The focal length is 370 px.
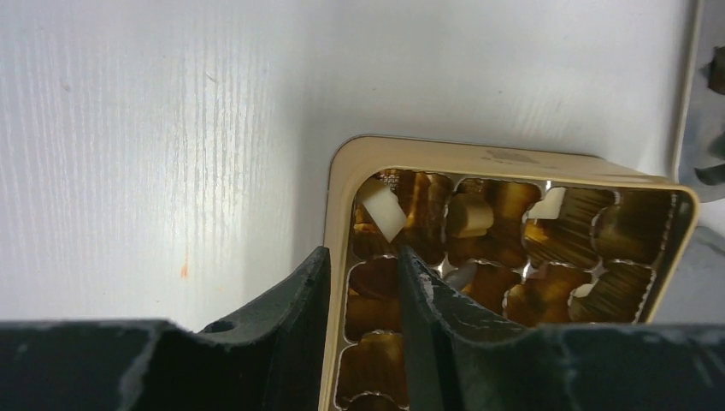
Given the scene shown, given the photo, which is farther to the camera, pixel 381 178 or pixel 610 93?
pixel 610 93

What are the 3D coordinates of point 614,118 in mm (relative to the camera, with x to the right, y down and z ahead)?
(147, -53, 219)

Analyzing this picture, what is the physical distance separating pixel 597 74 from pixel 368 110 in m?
0.132

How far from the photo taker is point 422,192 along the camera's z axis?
0.598ft

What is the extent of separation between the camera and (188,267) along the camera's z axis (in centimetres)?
20.0

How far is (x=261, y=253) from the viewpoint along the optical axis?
0.206 meters

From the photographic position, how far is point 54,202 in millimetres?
176

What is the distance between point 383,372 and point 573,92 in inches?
7.43

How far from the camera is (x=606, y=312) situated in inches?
8.30

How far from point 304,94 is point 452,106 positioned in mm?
78

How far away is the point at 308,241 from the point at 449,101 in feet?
0.356

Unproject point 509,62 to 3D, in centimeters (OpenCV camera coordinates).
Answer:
(7.5, -7.6, 19.4)

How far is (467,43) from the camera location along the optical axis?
0.186 m

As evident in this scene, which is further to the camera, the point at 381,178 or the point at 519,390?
the point at 381,178

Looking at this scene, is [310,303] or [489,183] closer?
[310,303]

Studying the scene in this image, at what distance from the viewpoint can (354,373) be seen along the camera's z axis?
19.6cm

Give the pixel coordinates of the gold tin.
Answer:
(337, 213)

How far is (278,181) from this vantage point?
19.3cm
